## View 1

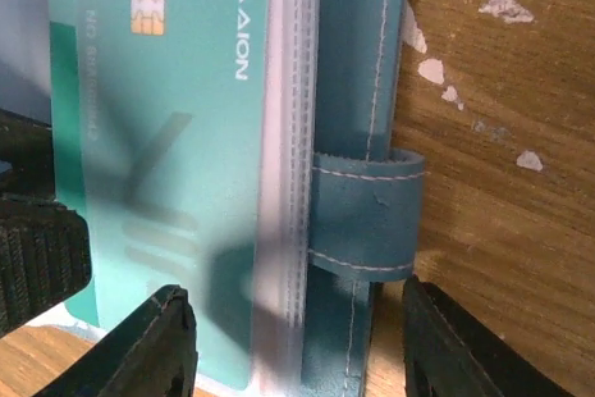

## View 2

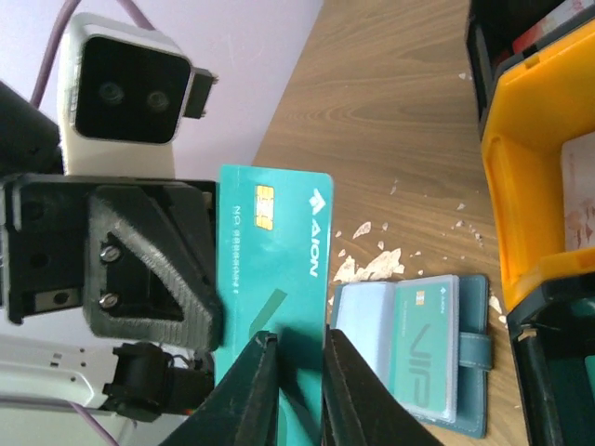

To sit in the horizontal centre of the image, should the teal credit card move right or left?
left

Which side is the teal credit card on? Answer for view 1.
left

